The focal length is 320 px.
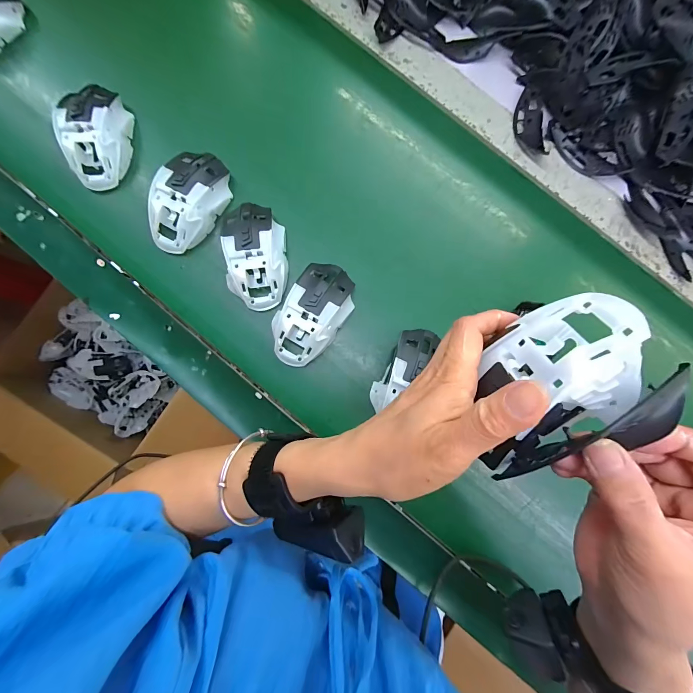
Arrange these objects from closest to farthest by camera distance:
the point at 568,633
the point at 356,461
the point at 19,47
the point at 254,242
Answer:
the point at 356,461
the point at 568,633
the point at 254,242
the point at 19,47

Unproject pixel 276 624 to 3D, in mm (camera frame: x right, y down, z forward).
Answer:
(-42, 167, 194)

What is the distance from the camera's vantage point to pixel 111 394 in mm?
705

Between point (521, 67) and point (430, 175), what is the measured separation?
0.565ft

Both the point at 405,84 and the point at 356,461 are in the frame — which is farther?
the point at 405,84

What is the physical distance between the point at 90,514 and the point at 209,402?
138 mm

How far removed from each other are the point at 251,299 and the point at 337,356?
0.113m

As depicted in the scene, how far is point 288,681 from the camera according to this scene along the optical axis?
0.169 meters

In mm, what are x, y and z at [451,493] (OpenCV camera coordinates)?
(119, 166, 366)

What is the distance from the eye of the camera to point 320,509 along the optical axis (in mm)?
226

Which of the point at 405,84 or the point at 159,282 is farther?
the point at 405,84

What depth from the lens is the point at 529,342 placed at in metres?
0.174

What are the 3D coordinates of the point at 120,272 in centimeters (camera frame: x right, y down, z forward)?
(-25.1, -8.2, 35.9)

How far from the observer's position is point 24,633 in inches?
5.45

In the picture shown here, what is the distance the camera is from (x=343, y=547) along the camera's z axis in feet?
0.709

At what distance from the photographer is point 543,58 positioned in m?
0.403

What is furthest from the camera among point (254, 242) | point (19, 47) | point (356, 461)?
point (19, 47)

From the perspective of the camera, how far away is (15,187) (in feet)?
1.192

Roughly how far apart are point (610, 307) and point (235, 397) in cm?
32.0

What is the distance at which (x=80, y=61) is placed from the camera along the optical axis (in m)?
0.422

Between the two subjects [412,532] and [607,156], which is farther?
[607,156]

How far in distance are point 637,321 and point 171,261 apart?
40.4cm

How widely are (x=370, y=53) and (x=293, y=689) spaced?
1.986 feet
